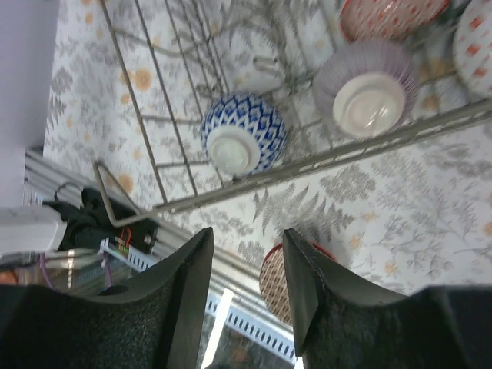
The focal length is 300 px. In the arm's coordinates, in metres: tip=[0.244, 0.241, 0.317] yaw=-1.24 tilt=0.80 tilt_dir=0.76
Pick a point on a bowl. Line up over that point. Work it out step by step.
Bowl: at (243, 128)
Spot straight below the gripper: (336, 167)
Error right in the picture ≈ -0.092 m
Error up in the picture ≈ 0.054 m
Picture right, in the arm's axes = (cos(yaw), sin(yaw)) = (cos(-1.24), sin(-1.24)) = (0.325, -0.946)
Picture up, in the arm's axes = (-sin(yaw), cos(yaw)) = (0.946, 0.325)
Move = error right × picture right + error up × picture up = -0.092 × (0.325, -0.946) + 0.054 × (0.946, 0.325) = (0.021, 0.105) m
Target = tip + move = (0.244, 0.241) + (0.021, 0.105) = (0.265, 0.346) m
Length of the move = √(0.021² + 0.105²) = 0.107 m
Lined up to begin with (within 0.02 m)? 0.107 ≥ 0.02, so no
